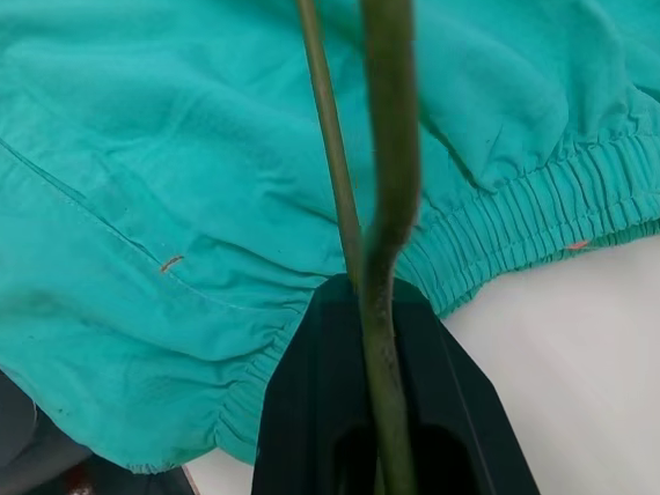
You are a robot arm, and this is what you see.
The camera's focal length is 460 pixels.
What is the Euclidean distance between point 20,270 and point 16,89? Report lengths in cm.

Looks like 5 centimeters.

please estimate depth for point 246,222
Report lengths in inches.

Close to 4 inches.

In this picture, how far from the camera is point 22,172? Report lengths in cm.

It's roughly 12 centimeters from the lens.

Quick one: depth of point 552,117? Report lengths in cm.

I'd estimate 10 centimeters.

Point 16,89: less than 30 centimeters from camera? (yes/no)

yes

